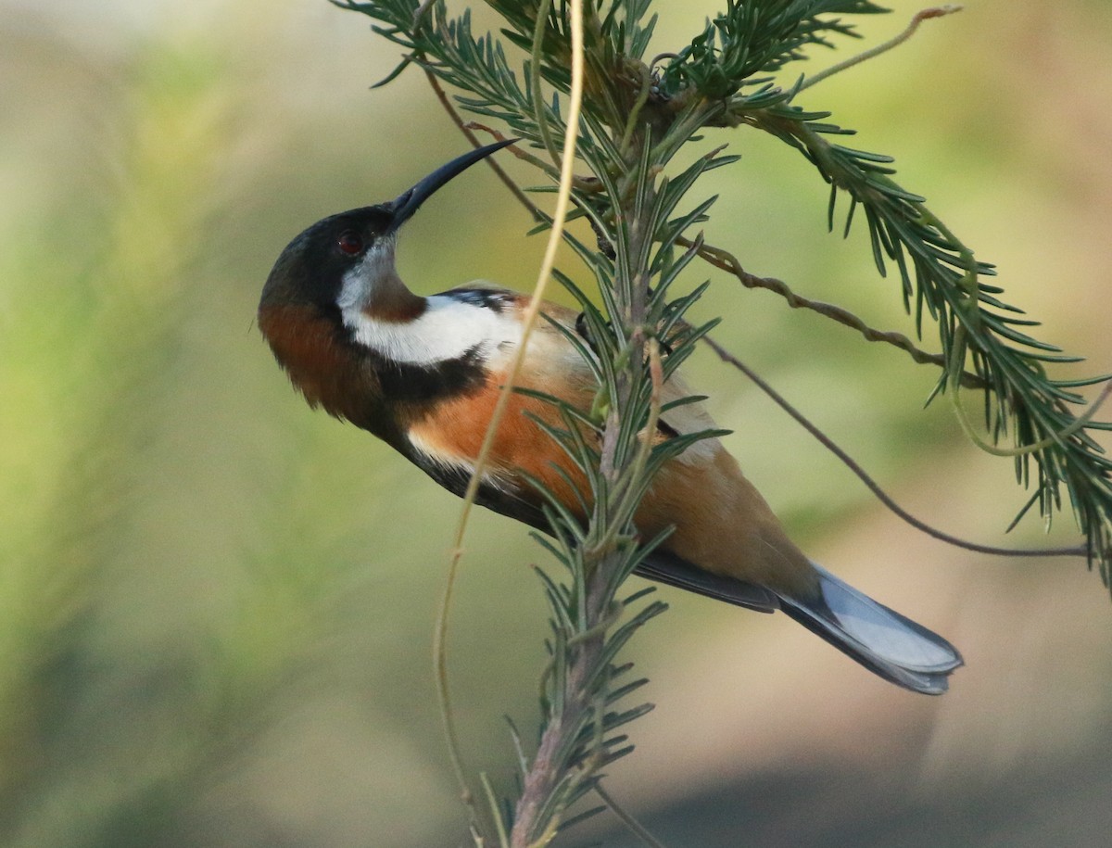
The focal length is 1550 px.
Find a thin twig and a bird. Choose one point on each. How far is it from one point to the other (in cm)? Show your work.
Thin twig: at (874, 483), depth ~ 21.1 cm
Bird: at (457, 398), depth ~ 25.6 cm
Difference in the image plane ~ 6.1 cm
Depth difference = 25.6 - 21.1 = 4.5 cm
Distance = sqrt(difference in the image plane**2 + depth difference**2) = sqrt(6.1**2 + 4.5**2) = 7.6 cm
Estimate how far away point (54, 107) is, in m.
0.345
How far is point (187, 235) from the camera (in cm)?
24.9
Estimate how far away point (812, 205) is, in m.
0.345
